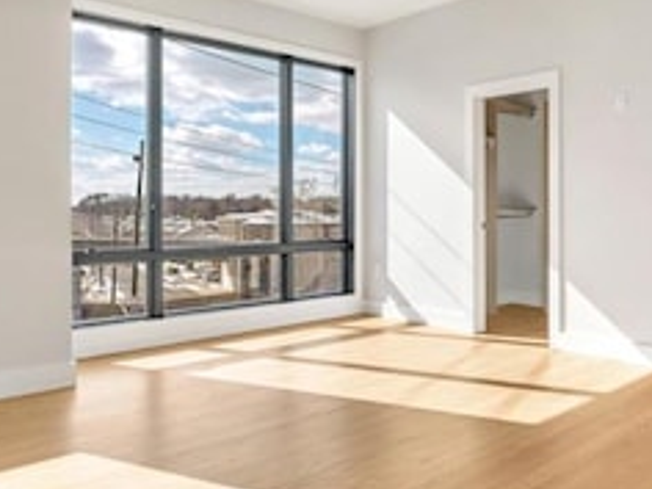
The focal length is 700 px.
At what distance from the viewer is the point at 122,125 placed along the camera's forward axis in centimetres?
564

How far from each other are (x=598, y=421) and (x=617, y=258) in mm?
1604

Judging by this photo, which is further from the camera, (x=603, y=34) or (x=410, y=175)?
(x=410, y=175)

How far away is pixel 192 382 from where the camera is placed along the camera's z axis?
4614 millimetres

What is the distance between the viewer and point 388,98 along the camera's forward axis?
6.69 m

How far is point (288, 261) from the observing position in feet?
21.8

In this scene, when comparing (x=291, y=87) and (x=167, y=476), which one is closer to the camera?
(x=167, y=476)

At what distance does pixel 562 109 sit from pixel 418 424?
274cm

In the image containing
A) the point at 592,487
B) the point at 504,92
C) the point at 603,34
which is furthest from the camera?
the point at 504,92

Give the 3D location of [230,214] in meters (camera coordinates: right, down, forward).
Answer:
(-0.75, -0.28, 6.24)

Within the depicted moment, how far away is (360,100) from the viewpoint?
22.7 feet

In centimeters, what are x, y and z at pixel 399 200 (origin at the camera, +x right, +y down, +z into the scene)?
(75, -43, 664)

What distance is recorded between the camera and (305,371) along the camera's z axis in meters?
4.77

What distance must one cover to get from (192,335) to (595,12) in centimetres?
403

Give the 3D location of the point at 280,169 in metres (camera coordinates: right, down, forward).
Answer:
(-0.35, -0.70, 6.55)

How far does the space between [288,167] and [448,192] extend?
4.93 feet

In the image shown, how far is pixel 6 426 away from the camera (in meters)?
3.90

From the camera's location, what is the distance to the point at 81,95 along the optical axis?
547 cm

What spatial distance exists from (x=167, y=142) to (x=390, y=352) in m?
2.43

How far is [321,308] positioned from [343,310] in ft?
0.88

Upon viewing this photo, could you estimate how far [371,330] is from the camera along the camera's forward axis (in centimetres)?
620

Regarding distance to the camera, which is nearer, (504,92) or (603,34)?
(603,34)

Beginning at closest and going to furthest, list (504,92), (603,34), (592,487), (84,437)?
(592,487) → (84,437) → (603,34) → (504,92)
